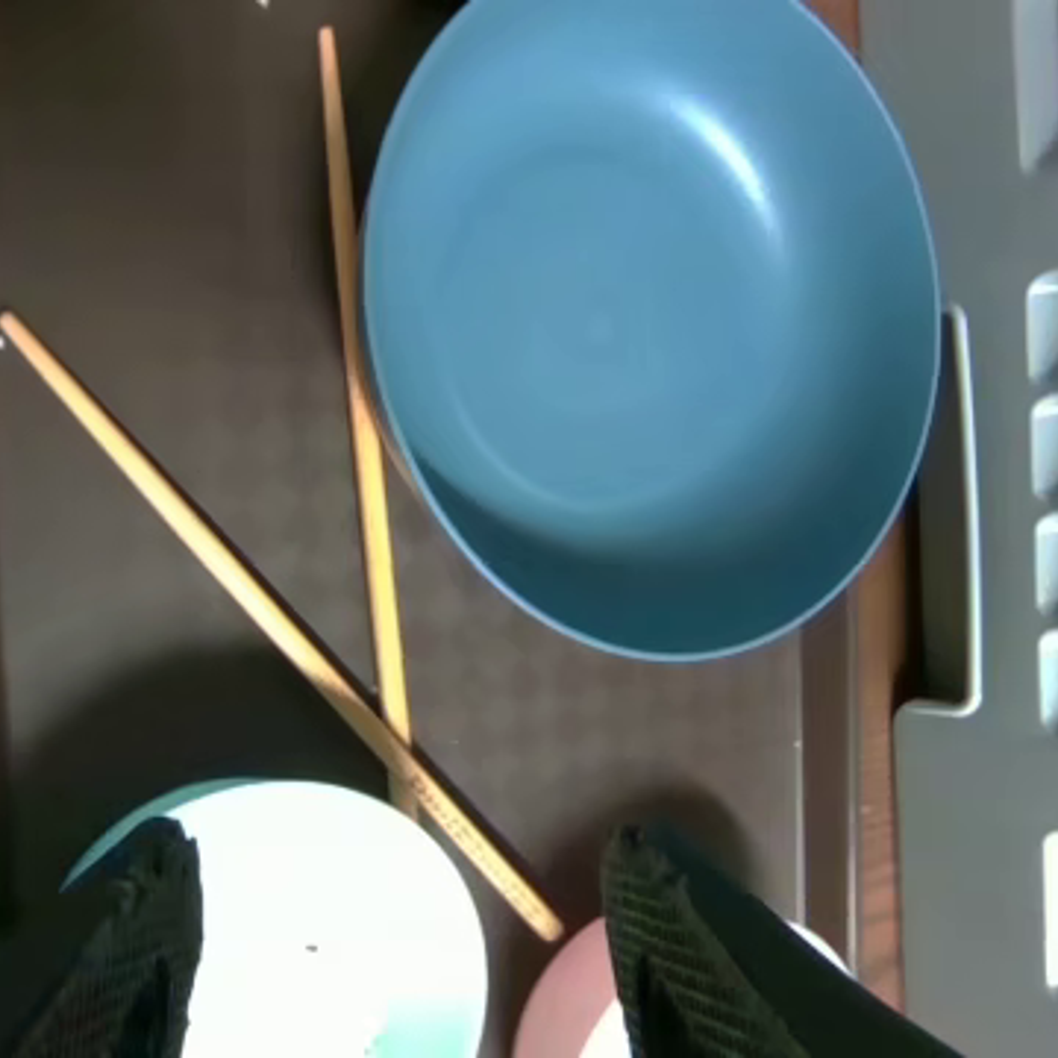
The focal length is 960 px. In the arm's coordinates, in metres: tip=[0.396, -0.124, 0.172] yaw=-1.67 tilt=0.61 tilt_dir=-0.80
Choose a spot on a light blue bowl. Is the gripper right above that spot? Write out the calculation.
Light blue bowl: at (653, 260)
Spot straight below the gripper: (118, 653)
Error right in the image: about 0.172 m
Error up in the image: about 0.125 m
Image right, in the arm's axes = (cos(yaw), sin(yaw)) = (cos(-1.67), sin(-1.67)) = (-0.099, -0.995)
Image up, in the arm's axes = (-sin(yaw), cos(yaw)) = (0.995, -0.099)
Move = error right * image right + error up * image up = 0.172 * (-0.099, -0.995) + 0.125 * (0.995, -0.099) = (0.107, -0.184) m
Target = tip + move = (0.396, -0.124) + (0.107, -0.184) = (0.503, -0.308) m
Length of the move = sqrt(0.107^2 + (-0.184)^2) = 0.213 m
Lined up (within 0.02 m)? 0.213 >= 0.02, so no
